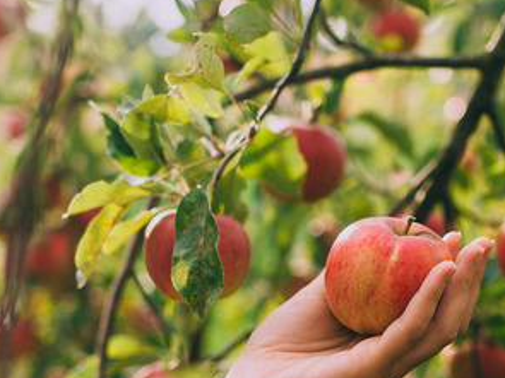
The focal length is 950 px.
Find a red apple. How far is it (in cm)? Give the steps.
Location: (379, 271)
Endpoints: (334, 315), (423, 226)
Apparent size = √((423 - 334)² + (315 - 226)²) = 126 px
True size ≈ 7.7 cm
Depth = focal length × true size / apparent size = 950 × 7.7 / 126 = 58.1 cm
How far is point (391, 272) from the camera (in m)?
0.57
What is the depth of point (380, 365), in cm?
52.9
